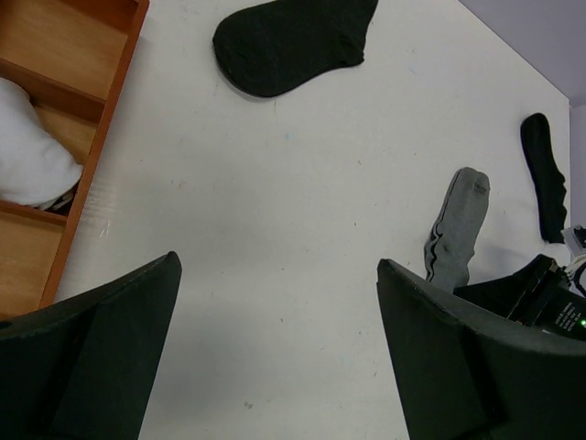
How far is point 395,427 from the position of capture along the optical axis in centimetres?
43.3

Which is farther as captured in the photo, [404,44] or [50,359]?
[404,44]

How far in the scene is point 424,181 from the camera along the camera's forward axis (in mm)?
497

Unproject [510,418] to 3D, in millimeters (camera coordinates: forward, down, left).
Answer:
(64, 35, -39)

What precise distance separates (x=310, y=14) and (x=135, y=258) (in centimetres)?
32.0

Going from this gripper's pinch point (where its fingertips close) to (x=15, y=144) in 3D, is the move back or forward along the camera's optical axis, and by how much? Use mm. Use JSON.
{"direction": "forward", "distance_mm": 61}

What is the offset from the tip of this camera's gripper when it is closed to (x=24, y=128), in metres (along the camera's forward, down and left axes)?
(0.067, -0.075, 0.158)

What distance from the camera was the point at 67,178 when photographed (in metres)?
0.226

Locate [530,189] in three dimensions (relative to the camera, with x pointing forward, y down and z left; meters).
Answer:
(0.667, -0.062, -0.450)

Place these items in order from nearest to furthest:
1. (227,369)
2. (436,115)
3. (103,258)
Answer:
(103,258) < (227,369) < (436,115)

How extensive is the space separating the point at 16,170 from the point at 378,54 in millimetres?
421

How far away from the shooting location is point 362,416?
0.406 metres

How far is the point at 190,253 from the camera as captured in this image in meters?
0.315

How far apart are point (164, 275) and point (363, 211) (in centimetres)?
33.0

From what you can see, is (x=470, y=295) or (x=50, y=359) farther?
(x=470, y=295)

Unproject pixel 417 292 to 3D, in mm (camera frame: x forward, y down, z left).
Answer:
(105, 21, -37)

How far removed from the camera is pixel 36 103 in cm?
25.9

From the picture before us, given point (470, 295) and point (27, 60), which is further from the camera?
point (470, 295)

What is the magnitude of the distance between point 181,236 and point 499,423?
0.919 feet

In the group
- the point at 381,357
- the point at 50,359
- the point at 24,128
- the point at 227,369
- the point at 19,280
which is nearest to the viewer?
the point at 50,359

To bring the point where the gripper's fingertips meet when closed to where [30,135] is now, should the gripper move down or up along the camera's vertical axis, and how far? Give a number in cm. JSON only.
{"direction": "up", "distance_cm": 7.1}

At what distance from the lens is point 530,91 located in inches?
27.44

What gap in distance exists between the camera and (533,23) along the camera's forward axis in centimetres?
61.2

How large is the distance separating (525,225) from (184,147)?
2.026 feet

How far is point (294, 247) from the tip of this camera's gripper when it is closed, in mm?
225

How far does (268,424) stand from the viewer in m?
0.343
